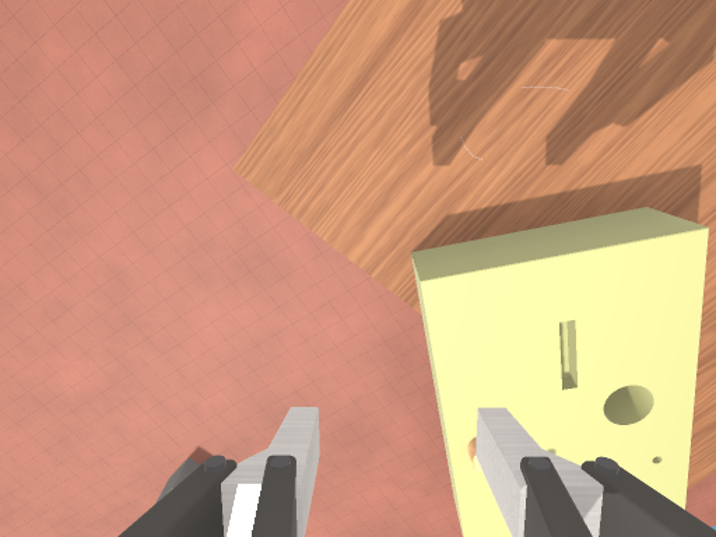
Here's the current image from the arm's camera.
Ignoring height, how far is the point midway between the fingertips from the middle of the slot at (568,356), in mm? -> 103 mm
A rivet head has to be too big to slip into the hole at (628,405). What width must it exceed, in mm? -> 27 mm
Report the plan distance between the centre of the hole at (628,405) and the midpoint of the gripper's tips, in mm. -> 150 mm
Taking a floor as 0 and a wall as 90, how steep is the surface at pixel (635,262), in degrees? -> 0 deg
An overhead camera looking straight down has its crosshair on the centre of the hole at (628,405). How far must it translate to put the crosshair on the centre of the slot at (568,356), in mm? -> 50 mm
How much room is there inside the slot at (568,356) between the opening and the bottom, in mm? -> 10 mm
